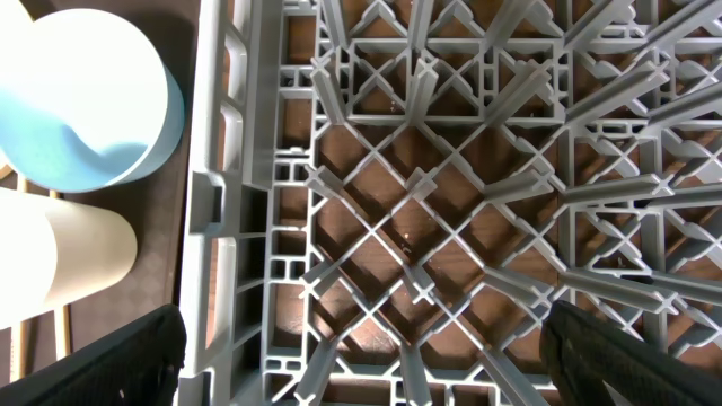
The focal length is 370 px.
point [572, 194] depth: 23.3 centimeters.
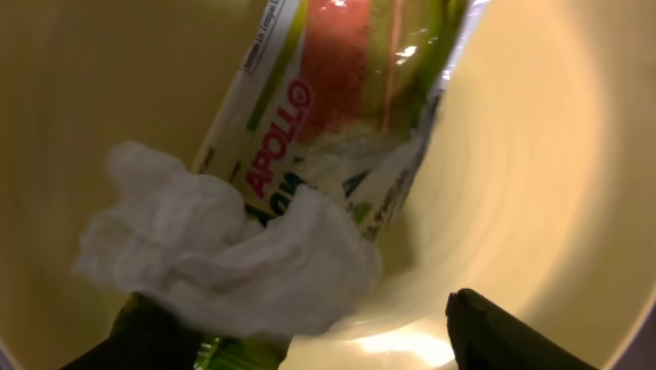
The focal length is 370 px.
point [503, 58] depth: 11.2 centimeters.
